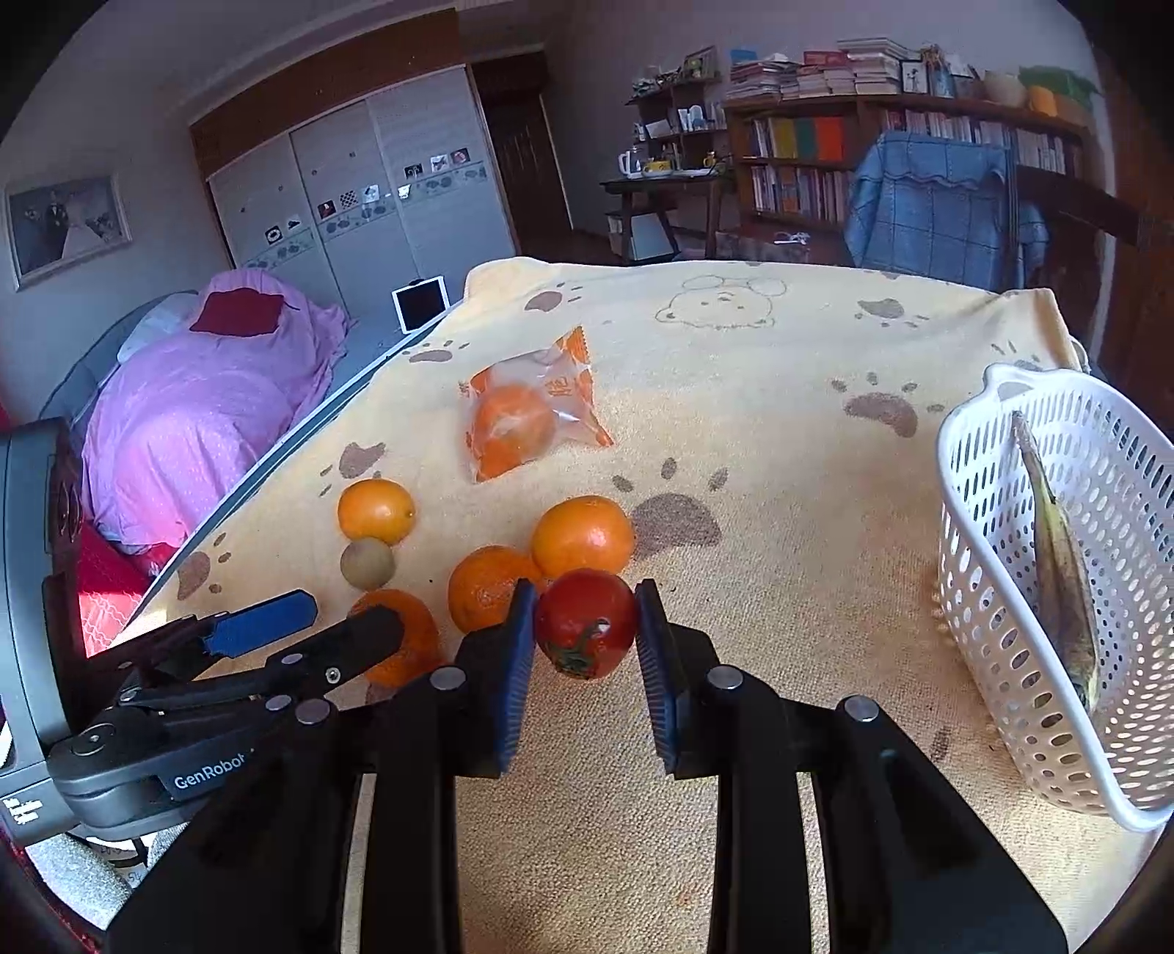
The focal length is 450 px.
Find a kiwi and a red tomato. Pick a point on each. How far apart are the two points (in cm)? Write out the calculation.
Kiwi: at (368, 561), depth ~ 20.5 cm
Red tomato: at (585, 617), depth ~ 11.0 cm
Offset in the image plane ~ 10.7 cm
Depth offset = 20.5 - 11.0 = 9.5 cm
Distance = sqrt(offset in the image plane**2 + depth offset**2) = sqrt(10.7**2 + 9.5**2) = 14.3 cm
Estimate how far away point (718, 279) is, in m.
0.39
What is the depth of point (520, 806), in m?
0.13
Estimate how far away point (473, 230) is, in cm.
323.8
